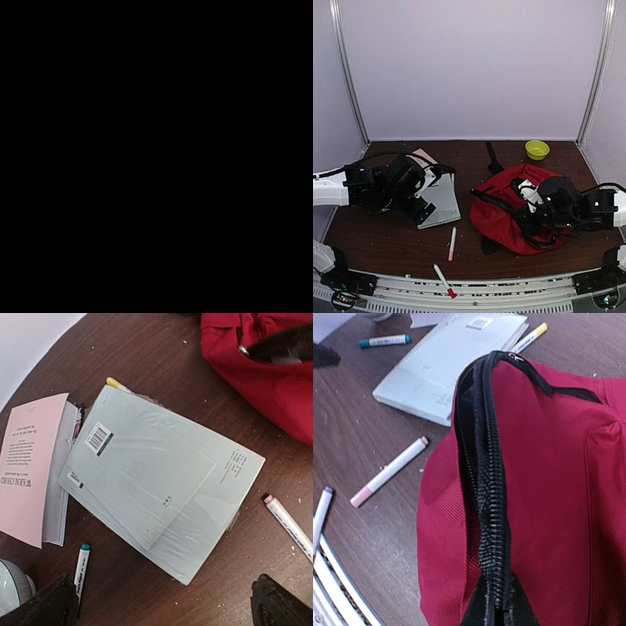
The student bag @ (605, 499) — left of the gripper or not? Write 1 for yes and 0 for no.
0
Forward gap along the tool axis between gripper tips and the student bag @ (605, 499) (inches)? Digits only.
4.3
